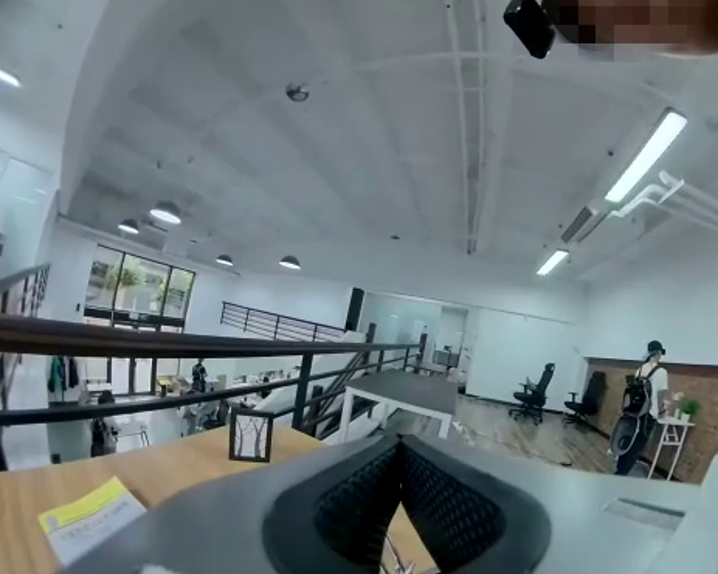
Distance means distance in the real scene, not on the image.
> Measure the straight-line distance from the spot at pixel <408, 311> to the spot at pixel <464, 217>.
2.582 meters.
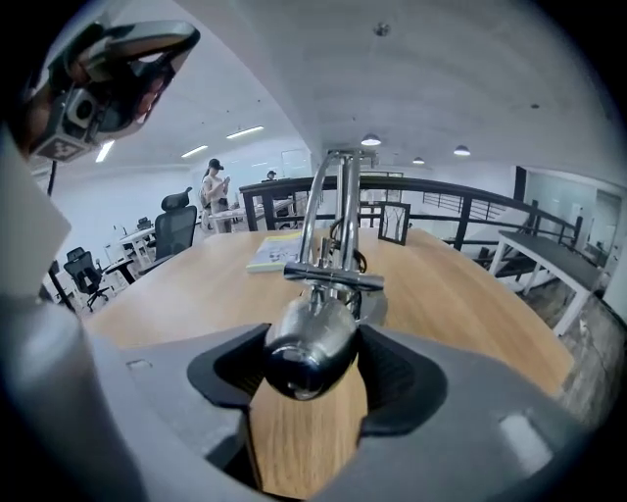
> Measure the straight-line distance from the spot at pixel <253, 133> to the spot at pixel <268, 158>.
1.043 meters.
